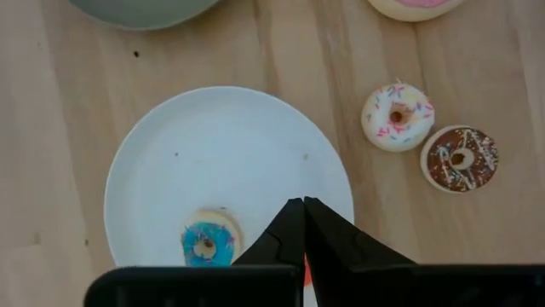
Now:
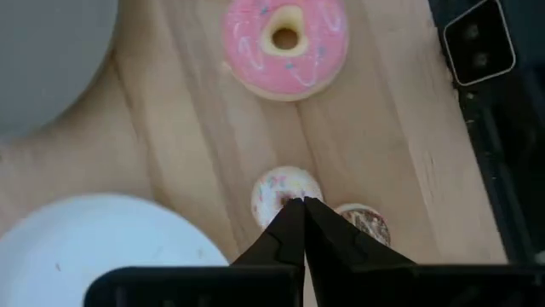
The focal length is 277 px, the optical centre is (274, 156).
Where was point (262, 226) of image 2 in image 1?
[373, 135]
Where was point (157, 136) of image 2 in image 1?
[278, 45]
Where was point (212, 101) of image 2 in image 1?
[334, 16]
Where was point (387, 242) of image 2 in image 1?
[495, 162]
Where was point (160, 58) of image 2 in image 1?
out of view
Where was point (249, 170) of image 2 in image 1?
[361, 83]
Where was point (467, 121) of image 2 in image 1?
out of view
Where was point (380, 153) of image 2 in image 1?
[493, 79]
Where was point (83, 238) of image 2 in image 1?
[203, 129]
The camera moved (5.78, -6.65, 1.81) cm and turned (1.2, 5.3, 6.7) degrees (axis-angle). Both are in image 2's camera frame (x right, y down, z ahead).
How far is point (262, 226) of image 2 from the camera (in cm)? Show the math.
Match in image 1: (373, 135)
Lens distortion: small
With the camera's turn undone = (373, 135) rotated by (-1.2, -5.3, -6.7) degrees = (342, 132)
Disparity in y = 132 - 226 = -94 px
Pixels from centre = 132 - 156 = -24 px
Depth = (focal length * move down - pixels from centre * move ahead) / disparity = (277 * (-6.65) - (-24) * 1.81) / (-94) = (-1842.05 - (-43.44)) / (-94) = -1798.61 / (-94) = 19.1 cm
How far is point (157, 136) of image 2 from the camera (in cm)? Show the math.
Match in image 1: (278, 45)
Lens distortion: small
With the camera's turn undone = (278, 45) rotated by (-1.2, -5.3, -6.7) degrees = (240, 53)
Disparity in x = 240 - 157 = 83 px
Pixels from centre = 240 - 274 = -34 px
Depth = (focal length * move right - pixels from centre * move ahead) / disparity = (277 * 5.78 - (-34) * 1.81) / 83 = (1601.06 - (-61.54)) / 83 = 1662.6 / 83 = 20.0 cm
